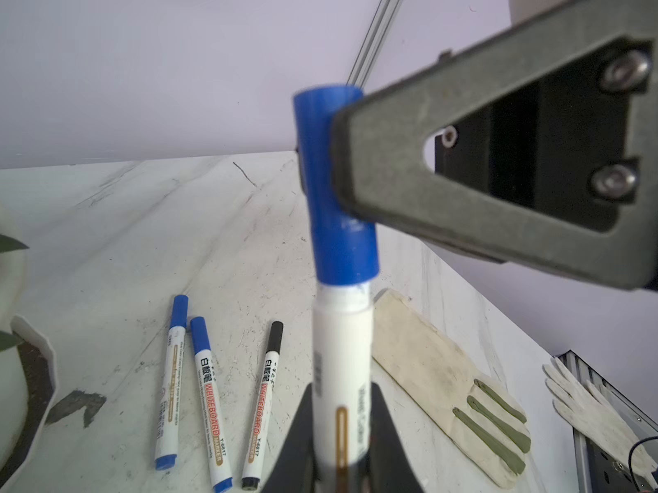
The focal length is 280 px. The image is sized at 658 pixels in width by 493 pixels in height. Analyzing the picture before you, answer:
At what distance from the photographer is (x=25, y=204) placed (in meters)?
0.30

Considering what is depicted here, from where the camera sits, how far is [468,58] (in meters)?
0.05

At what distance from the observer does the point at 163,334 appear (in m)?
0.27

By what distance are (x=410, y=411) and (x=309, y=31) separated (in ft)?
1.94

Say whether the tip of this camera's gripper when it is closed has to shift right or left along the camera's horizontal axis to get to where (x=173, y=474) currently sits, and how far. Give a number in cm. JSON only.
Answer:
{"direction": "left", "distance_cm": 11.7}

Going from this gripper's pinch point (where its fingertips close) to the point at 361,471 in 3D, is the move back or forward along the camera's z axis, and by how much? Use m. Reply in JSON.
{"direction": "back", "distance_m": 0.036}

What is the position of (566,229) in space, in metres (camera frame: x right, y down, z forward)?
(0.050, -0.003, 0.056)

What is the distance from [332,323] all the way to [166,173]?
0.45 m

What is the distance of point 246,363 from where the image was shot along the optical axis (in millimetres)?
286

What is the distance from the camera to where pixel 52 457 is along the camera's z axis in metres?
0.19

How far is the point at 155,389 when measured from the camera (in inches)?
9.51

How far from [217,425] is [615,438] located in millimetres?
602

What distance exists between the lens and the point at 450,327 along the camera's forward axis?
1.498 feet

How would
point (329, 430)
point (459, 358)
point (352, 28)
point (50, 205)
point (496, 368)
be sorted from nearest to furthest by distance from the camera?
point (329, 430), point (50, 205), point (459, 358), point (496, 368), point (352, 28)

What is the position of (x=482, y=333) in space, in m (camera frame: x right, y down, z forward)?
(0.272, 0.144, 0.479)

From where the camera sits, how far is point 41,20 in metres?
0.29

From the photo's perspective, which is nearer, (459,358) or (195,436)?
(195,436)

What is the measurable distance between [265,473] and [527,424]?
37.2 cm

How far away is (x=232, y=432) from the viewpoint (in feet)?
0.80

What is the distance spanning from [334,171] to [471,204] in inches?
1.05

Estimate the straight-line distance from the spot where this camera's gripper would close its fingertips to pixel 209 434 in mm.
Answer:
187

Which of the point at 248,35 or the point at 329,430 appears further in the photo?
the point at 248,35

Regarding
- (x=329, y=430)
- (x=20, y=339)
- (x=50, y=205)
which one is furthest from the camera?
(x=50, y=205)

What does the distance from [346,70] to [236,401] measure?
2.130 feet

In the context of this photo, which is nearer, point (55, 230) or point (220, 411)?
point (220, 411)

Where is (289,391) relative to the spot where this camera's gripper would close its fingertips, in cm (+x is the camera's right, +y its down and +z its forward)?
(-4.3, 8.7, 18.9)

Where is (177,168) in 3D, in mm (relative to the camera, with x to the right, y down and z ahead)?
(-232, -113, 440)
